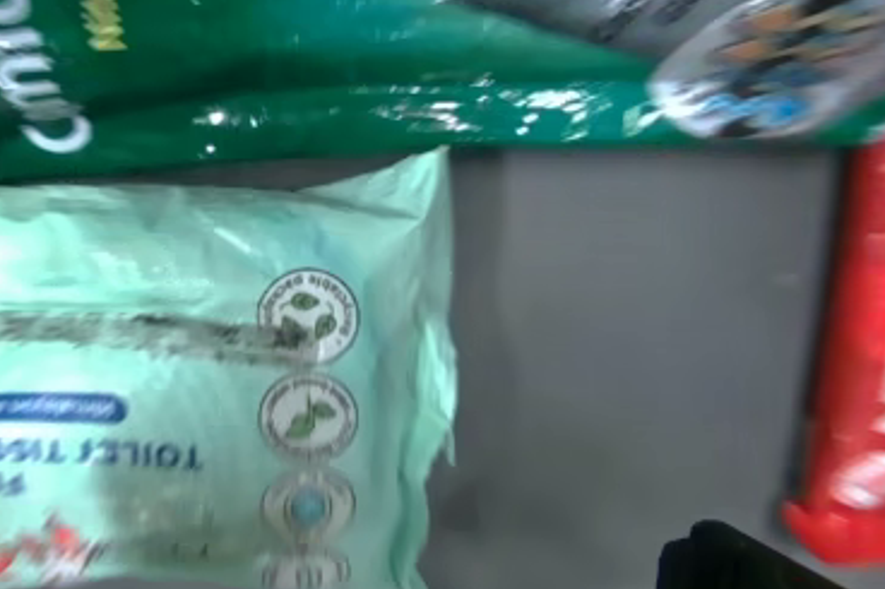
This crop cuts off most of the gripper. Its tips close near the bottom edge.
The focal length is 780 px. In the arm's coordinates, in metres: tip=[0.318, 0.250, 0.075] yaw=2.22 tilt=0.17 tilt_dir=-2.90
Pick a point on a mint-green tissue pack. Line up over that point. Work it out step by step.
Mint-green tissue pack: pixel (119, 371)
Where the gripper would land: (318, 485)
Error right in the image ≈ -0.029 m
Error up in the image ≈ 0.017 m
Image right, in the arm's axes = (cos(yaw), sin(yaw)) = (cos(2.22), sin(2.22)) = (-0.605, 0.797)
Image up, in the arm's axes = (-sin(yaw), cos(yaw)) = (-0.797, -0.605)
Move = error right × image right + error up × image up = -0.029 × (-0.605, 0.797) + 0.017 × (-0.797, -0.605) = (0.004, -0.033) m
Goal = tip + move = (0.318, 0.250) + (0.004, -0.033) = (0.322, 0.217) m
Distance to move = √(0.004² + (-0.033)²) = 0.033 m
Already lined up (within 0.02 m)? 0.033 ≥ 0.02, so no
